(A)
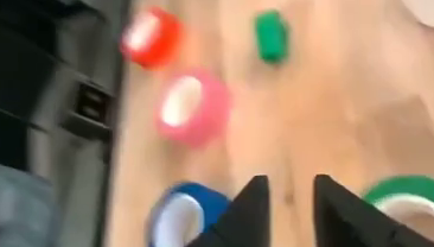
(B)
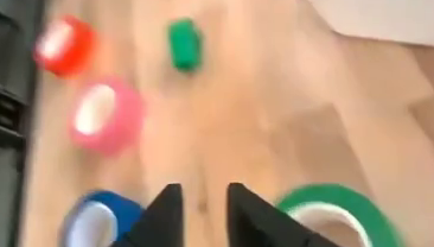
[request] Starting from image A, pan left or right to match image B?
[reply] right
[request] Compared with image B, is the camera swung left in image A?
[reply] yes
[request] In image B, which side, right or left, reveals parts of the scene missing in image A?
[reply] right
